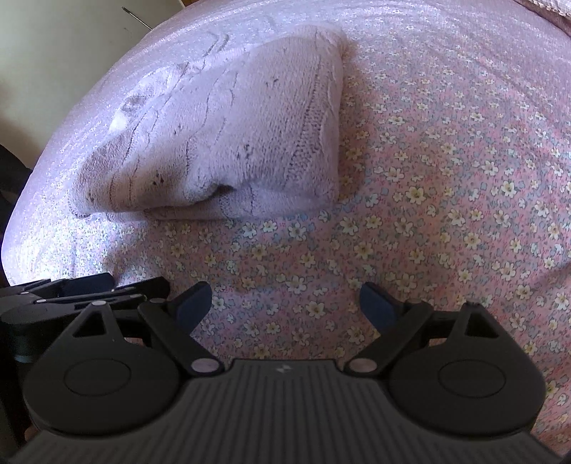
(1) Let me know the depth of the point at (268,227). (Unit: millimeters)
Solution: 190 millimeters
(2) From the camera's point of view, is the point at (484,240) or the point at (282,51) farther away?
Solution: The point at (282,51)
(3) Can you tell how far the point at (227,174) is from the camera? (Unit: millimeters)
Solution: 143 millimeters
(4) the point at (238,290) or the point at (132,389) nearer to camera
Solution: The point at (132,389)
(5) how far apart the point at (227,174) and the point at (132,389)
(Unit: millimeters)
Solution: 119 millimeters
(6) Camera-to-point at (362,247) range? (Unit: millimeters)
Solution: 166 millimeters
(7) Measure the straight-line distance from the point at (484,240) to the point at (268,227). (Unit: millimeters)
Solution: 149 millimeters
